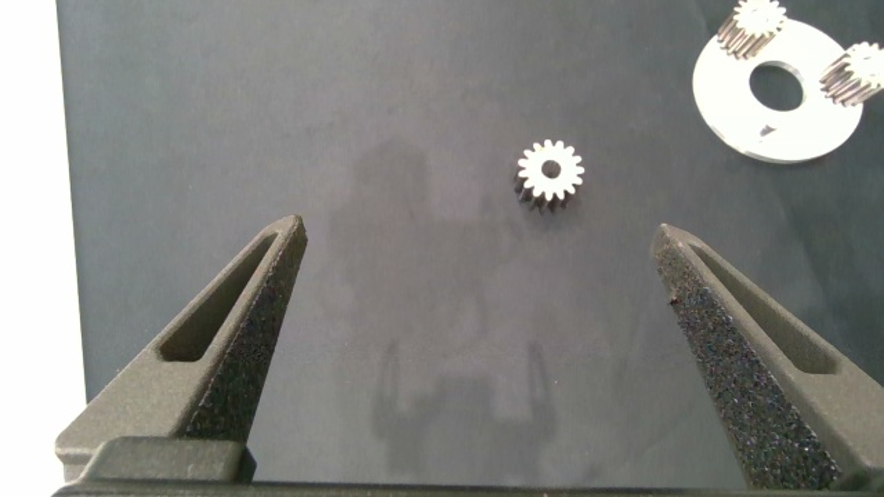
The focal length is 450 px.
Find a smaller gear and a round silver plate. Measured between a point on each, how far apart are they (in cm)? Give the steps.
Smaller gear: pixel (547, 177), depth ~ 36.8 cm
Round silver plate: pixel (781, 137), depth ~ 37.6 cm
Offset across the image ~ 20.3 cm
Depth offset = 37.6 - 36.8 = 0.8 cm
Straight-line distance = sqrt(offset across the image**2 + depth offset**2) = sqrt(20.3**2 + 0.8**2) = 20.3 cm
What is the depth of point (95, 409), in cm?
6.8
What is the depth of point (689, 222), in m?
0.367
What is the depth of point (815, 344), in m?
0.084
